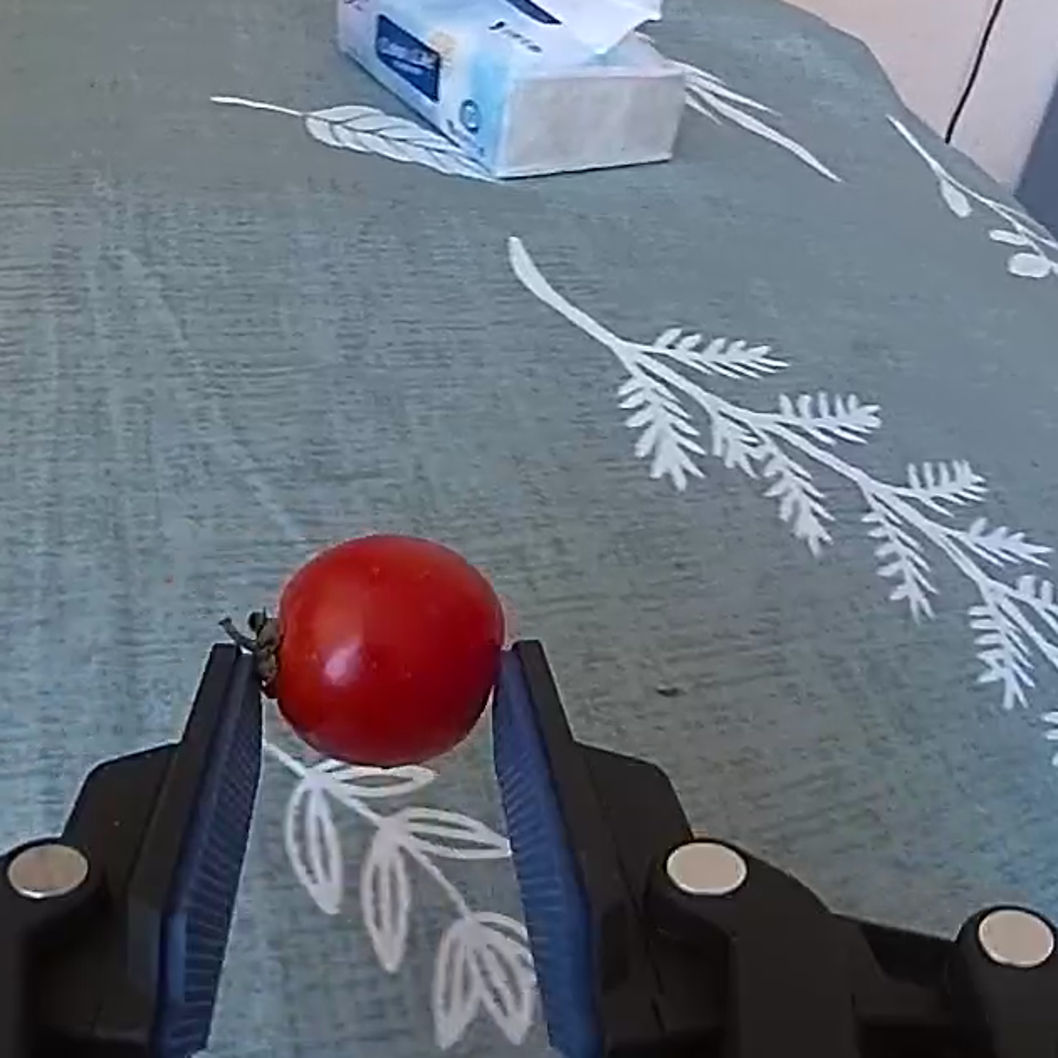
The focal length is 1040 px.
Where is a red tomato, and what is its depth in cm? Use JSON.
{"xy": [390, 632], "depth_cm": 11.4}
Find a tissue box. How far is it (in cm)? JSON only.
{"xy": [437, 26], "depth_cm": 36.4}
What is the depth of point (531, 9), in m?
0.37
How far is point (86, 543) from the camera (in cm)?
21.5
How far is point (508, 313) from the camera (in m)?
0.30
